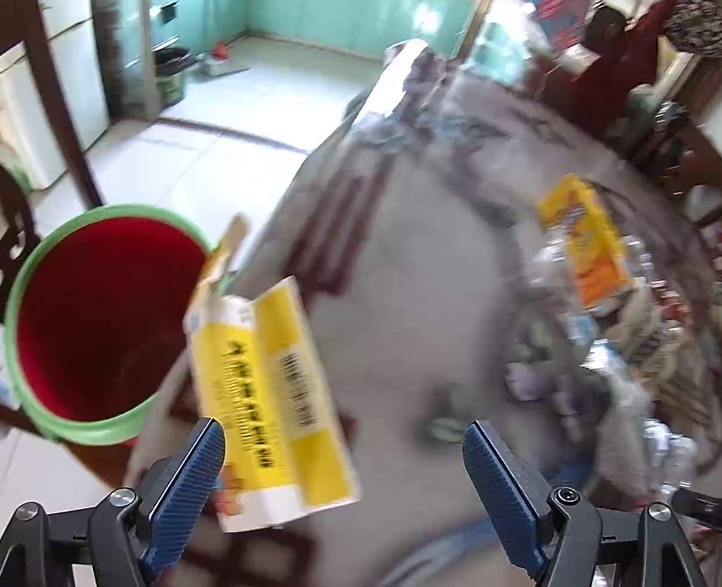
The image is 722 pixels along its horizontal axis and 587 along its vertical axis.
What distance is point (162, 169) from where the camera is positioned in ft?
4.11

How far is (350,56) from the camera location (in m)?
2.24

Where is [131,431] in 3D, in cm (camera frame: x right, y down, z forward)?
(-17.4, 10.2, 22.1)

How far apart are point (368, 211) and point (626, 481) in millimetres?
310

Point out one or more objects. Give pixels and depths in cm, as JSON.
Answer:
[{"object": "yellow carton", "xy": [588, 249], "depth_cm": 28.1}]

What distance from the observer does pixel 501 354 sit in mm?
246

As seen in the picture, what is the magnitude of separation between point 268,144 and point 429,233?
4.532 ft

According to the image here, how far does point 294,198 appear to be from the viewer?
0.934 ft

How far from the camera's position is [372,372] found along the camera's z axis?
0.21 metres

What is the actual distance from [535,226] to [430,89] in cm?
26.2

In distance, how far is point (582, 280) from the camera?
0.28 meters

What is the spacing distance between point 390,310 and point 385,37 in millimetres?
2591

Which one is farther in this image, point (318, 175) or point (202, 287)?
point (318, 175)

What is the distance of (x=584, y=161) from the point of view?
0.50 m

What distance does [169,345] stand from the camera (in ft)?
1.43

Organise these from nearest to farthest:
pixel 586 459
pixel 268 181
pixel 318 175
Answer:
pixel 586 459, pixel 318 175, pixel 268 181

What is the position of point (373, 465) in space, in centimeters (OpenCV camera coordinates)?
(0.8, 9.5, 18.5)

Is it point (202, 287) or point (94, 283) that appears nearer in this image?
point (202, 287)
